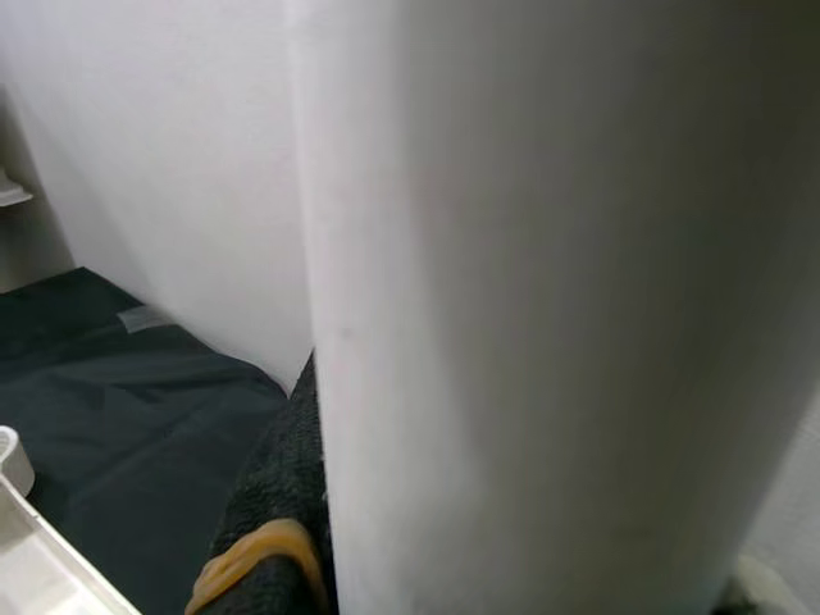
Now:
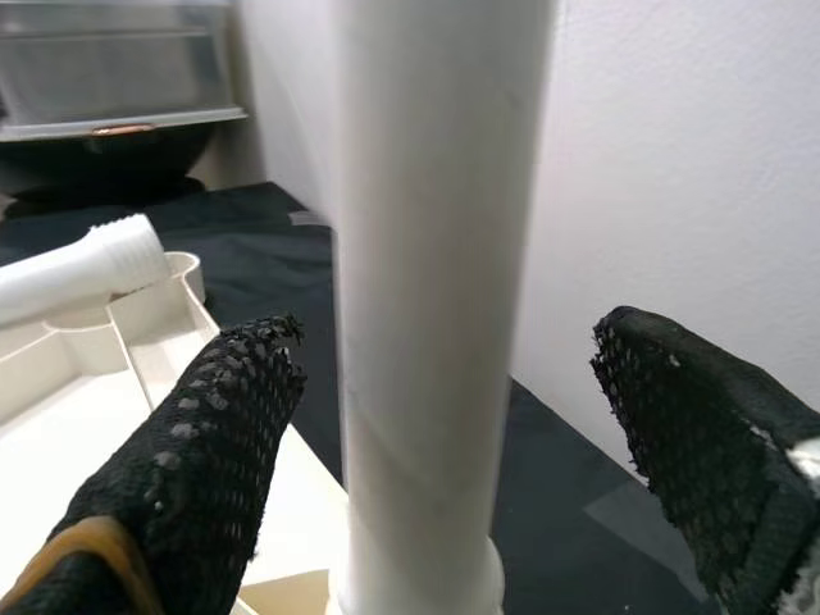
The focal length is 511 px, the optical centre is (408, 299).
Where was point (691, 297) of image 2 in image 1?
hidden
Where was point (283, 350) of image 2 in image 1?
on the gripper
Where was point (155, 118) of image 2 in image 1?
out of view
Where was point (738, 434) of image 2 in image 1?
on the gripper
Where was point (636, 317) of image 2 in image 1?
on the gripper
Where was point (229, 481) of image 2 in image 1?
on the gripper
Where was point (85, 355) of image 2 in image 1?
out of view
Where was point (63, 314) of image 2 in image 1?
out of view
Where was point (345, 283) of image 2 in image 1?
moved
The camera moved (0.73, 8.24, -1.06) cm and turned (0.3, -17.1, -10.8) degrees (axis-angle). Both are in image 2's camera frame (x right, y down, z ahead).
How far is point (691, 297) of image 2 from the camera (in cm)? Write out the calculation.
Same point in image 1: hidden, so can't triangulate
Depth by eye ≈ 28.6 cm
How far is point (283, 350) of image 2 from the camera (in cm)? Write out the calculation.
Same point in image 1: it moves with the camera, so can't triangulate
Depth by eye ≈ 9.2 cm
